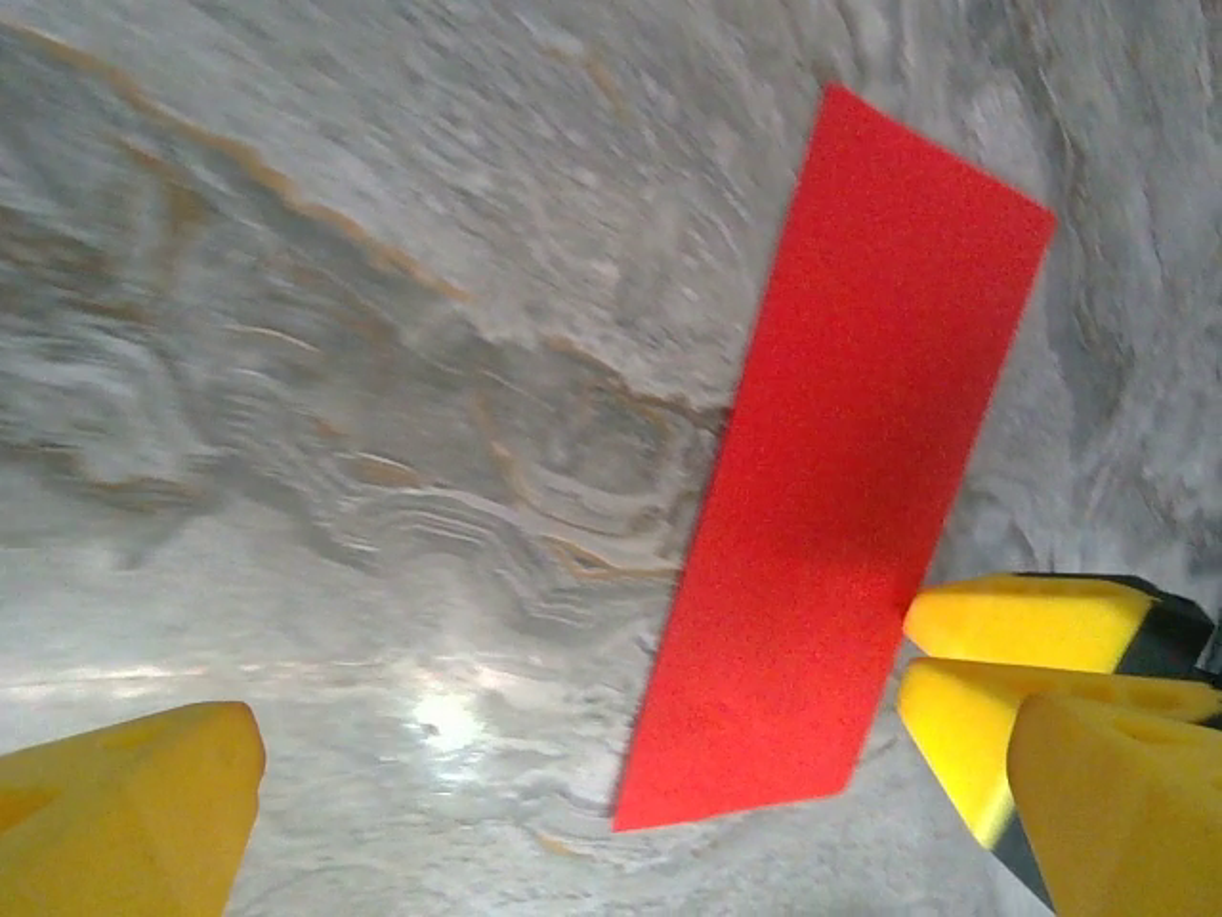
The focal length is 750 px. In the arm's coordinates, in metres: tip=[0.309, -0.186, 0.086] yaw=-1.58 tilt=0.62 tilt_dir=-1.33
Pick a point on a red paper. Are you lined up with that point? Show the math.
Red paper: pixel (909, 253)
Going straight down, the gripper lands at: (427, 547)
Offset right in the image ≈ 0.137 m
Offset up in the image ≈ 0.054 m
Image right, in the arm's axes = (cos(yaw), sin(yaw)) = (cos(-1.58), sin(-1.58)) = (-0.009, -1.000)
Image up, in the arm's axes = (-sin(yaw), cos(yaw)) = (1.000, -0.009)
Move = offset right × image right + offset up × image up = 0.137 × (-0.009, -1.000) + 0.054 × (1.000, -0.009) = (0.053, -0.137) m
New position = tip + move = (0.309, -0.186) + (0.053, -0.137) = (0.362, -0.323) m
Distance to move = √(0.053² + (-0.137)²) = 0.147 m
Lined up (within 0.02 m)? 0.147 ≥ 0.02, so no
